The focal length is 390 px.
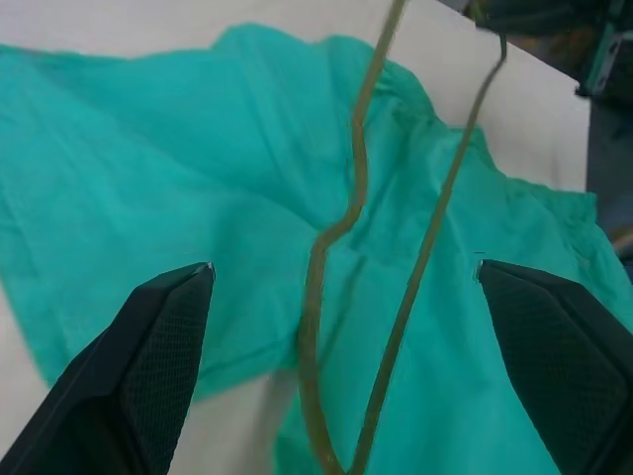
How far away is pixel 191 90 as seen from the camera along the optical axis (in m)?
0.263

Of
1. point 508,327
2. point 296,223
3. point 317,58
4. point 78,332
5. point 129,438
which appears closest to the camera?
point 129,438

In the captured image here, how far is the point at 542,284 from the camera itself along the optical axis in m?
0.078

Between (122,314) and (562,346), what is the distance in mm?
81

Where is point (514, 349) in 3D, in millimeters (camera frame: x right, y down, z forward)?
(45, 25, 87)

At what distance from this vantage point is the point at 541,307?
0.077 metres

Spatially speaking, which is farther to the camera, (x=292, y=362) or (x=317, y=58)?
(x=317, y=58)

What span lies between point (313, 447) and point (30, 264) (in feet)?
0.458

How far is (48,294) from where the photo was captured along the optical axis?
15.9cm

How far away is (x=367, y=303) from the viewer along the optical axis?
19.4cm

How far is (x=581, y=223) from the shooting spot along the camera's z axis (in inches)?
12.38

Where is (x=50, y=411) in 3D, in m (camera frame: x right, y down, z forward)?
(-0.038, 0.025, 0.055)

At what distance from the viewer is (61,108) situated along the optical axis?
215 mm

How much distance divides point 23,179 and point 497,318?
21.3 centimetres

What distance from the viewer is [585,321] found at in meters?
0.066

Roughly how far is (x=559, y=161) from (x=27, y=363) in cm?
46.2

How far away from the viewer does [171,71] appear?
271 mm

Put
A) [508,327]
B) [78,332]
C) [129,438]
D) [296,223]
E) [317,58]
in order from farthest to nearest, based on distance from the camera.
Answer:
[317,58], [296,223], [78,332], [508,327], [129,438]

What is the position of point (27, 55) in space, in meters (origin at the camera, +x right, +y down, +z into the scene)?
(-0.182, -0.115, 0.242)

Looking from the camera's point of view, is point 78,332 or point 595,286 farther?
point 595,286

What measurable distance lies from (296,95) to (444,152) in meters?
0.114

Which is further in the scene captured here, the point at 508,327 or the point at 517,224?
the point at 517,224

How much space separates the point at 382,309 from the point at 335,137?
0.444 ft
